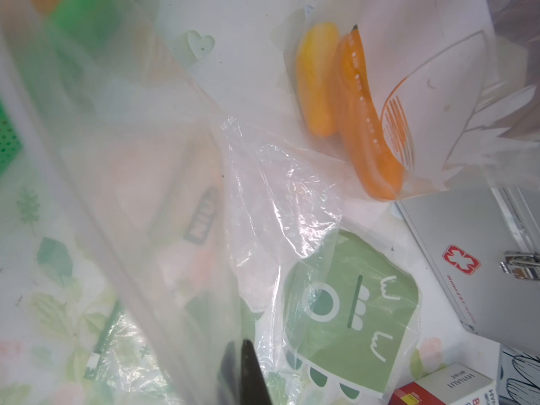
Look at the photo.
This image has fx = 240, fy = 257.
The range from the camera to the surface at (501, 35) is 16 cm.
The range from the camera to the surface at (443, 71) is 18 cm.
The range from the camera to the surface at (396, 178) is 24 cm.
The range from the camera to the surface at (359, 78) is 22 cm.
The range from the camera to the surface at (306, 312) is 29 cm.
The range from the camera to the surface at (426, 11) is 18 cm.
